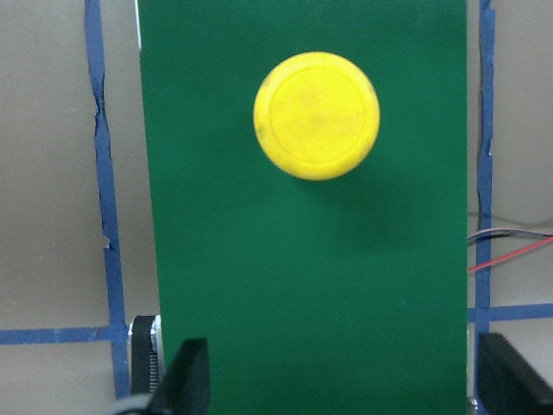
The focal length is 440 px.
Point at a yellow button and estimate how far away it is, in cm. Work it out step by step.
Pixel: (317, 105)
Edges: (316, 51), (316, 179)
Size in the image = 179 - 51 = 128 px
True size ≈ 4.7 cm
Depth = focal length × true size / size in the image = 440 × 4.7 / 128 = 16.2 cm
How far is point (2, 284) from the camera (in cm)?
28.1
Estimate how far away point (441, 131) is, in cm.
20.8
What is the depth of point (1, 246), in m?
0.28
